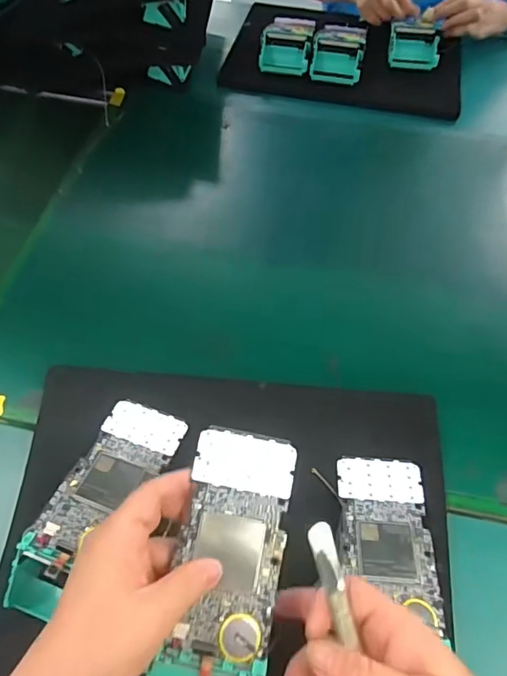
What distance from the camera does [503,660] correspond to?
1.919 feet

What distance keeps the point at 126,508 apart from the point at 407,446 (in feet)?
0.78

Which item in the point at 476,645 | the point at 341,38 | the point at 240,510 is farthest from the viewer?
the point at 341,38

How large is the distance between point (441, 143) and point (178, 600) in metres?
0.68

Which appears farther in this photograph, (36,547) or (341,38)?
(341,38)

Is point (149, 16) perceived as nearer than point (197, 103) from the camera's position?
Yes

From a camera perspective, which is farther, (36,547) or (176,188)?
(176,188)

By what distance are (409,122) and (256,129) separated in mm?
225

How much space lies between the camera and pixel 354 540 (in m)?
0.36

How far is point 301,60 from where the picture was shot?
719mm

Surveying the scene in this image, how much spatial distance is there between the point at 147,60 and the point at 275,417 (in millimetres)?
563

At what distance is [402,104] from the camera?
72.3cm

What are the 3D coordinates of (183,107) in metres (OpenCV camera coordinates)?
(-0.103, -0.342, 0.725)

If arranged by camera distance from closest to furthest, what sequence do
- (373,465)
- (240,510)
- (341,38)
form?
(240,510)
(373,465)
(341,38)

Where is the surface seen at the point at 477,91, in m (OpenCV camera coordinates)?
(0.418, -0.460, 0.911)

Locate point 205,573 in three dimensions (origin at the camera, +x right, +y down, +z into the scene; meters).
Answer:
(-0.029, 0.140, 0.291)

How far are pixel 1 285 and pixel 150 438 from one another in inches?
9.97

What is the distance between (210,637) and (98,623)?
0.251 ft

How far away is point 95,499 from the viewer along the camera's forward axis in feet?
1.20

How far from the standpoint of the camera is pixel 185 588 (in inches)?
10.79

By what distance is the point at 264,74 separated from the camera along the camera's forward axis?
2.402ft

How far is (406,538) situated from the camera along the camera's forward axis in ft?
1.18

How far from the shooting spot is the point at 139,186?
0.67m
